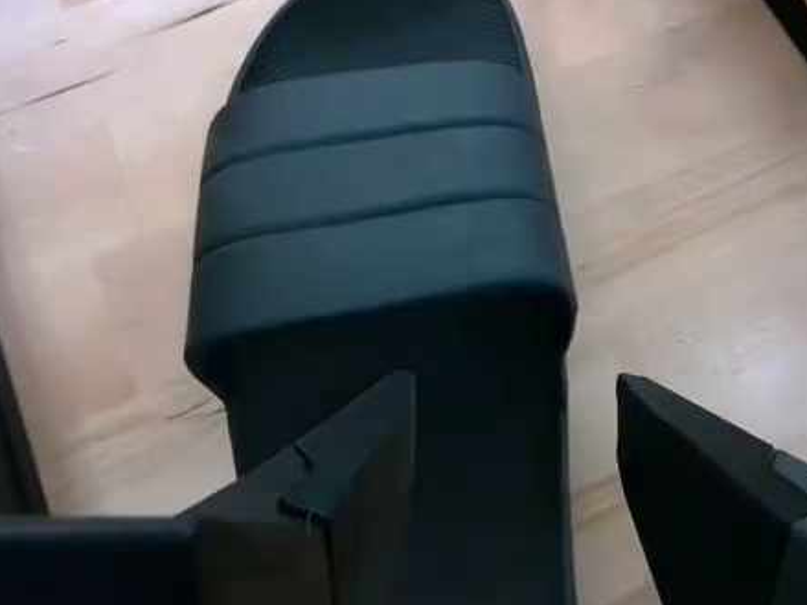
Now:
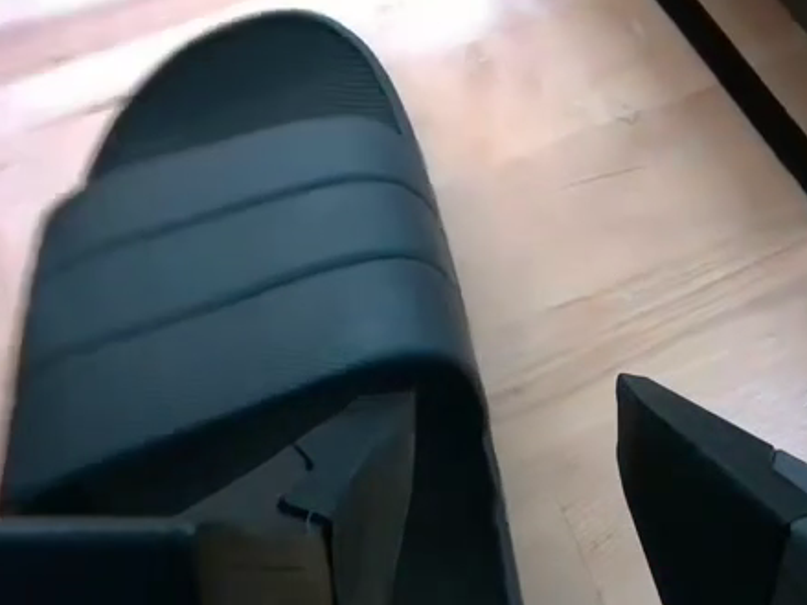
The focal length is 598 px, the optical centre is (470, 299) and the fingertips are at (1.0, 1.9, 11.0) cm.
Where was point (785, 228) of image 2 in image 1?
out of view
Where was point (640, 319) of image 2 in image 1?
[685, 207]
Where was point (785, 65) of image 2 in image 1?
out of view
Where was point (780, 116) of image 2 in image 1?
out of view
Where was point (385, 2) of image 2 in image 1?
out of view
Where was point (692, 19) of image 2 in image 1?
out of view
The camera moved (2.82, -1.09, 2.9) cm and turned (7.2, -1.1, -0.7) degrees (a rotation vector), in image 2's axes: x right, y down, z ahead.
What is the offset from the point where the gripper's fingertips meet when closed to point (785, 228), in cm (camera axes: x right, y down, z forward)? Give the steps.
In image 1: out of view, so can't triangulate
Depth by eye ≈ 18.8 cm
Right of the camera = (x - centre x) · depth / focal length = (785 - 470) · 18.8 / 598 = 9.9 cm
Down from the camera = (y - centre y) · depth / focal length = (228 - 299) · 18.8 / 598 = -2.2 cm
Offset = (right, down, depth) - fingertips = (9.9, -2.2, 18.8) - (1.0, 1.9, 11.0) = (8.9, -4.1, 7.8) cm
Is that point where the fingertips would close? no
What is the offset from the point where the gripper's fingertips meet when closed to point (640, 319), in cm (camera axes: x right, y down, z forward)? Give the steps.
In image 1: (685, 207)
Lens distortion: small
Corrected for the turn = (685, 207) rotated by (-7.2, 1.1, 0.7) degrees = (696, 285)
Parallax in x = 696 - 640 = 56 px
Pixels from centre = 696 - 470 = 226 px
Depth = (focal length · move right - pixels from centre · move ahead) / parallax = (598 · 2.82 - 226 · 2.9) / 56 = (1686.36 - 655.4) / 56 = 1030.96 / 56 = 18.4 cm
Right of the camera = (x - centre x) · depth / focal length = (640 - 470) · 18.4 / 598 = 5.2 cm
Down from the camera = (y - centre y) · depth / focal length = (319 - 299) · 18.4 / 598 = 0.6 cm
Offset = (right, down, depth) - fingertips = (5.2, 0.6, 18.4) - (1.0, 1.9, 11.0) = (4.2, -1.3, 7.4) cm
Is that point where the fingertips would close? no
